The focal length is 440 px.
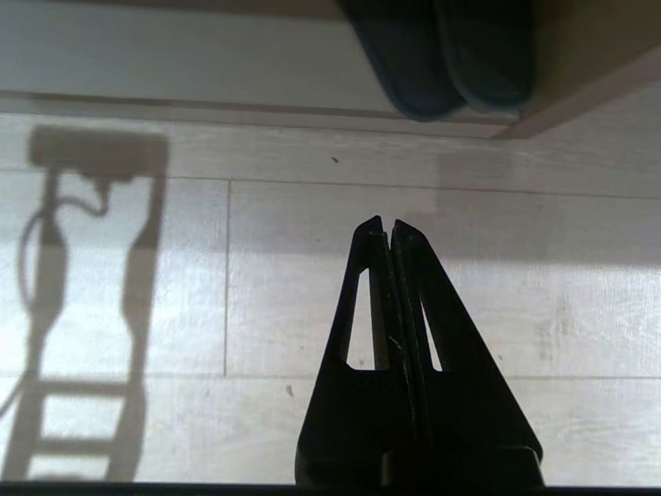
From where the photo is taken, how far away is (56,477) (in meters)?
0.443

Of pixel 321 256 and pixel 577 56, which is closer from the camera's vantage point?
pixel 577 56

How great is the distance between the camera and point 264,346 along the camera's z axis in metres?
0.456

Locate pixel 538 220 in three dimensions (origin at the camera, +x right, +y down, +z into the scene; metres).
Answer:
(0.222, -0.029, 0.466)

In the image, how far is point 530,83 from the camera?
353 mm

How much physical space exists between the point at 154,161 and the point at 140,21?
0.422ft

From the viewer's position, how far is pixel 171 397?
453 mm

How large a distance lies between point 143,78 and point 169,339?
0.244 meters

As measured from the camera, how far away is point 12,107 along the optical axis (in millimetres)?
410

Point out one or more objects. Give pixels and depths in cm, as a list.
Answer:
- wood floor (600, 310): 47.1 cm
- shoe shelf (117, 54): 36.5 cm
- slippers (441, 63): 35.2 cm

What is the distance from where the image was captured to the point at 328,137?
454mm

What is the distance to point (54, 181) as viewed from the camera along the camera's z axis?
44.2cm

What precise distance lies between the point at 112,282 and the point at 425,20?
0.374 metres

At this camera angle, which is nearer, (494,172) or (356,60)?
(356,60)

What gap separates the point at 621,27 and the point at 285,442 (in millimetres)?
452

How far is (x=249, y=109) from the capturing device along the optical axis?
0.390m

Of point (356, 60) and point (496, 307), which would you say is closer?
point (356, 60)

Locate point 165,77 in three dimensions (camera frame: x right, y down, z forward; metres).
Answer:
(-0.134, -0.139, 0.368)
